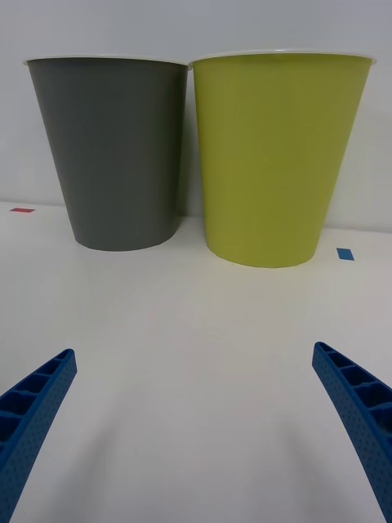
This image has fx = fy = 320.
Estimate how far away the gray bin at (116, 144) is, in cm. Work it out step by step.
Physical size ≈ 22.6 cm
Edges: (106, 57), (106, 249)
Size in pixels = 249 - 57 = 192 px
Depth = focal length × physical size / size in pixels = 320 × 22.6 / 192 = 37.7 cm
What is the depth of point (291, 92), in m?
0.30
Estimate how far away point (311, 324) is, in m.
0.30
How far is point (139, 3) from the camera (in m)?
0.43
